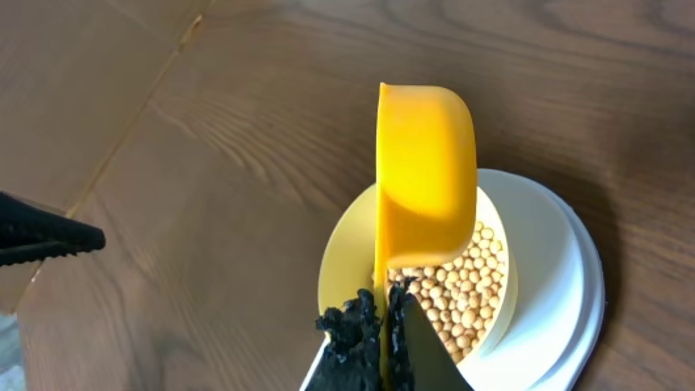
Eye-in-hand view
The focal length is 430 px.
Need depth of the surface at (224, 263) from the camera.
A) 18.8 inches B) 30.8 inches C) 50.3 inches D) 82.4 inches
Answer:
A
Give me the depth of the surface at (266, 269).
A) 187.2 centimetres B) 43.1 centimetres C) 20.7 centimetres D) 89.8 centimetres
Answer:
B
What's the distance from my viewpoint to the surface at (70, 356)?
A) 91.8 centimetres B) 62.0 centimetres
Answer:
B
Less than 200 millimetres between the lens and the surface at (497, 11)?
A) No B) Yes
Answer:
A
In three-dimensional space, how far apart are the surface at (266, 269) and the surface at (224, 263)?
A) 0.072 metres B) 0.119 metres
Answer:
A
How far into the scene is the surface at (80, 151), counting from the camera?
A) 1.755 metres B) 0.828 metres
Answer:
B
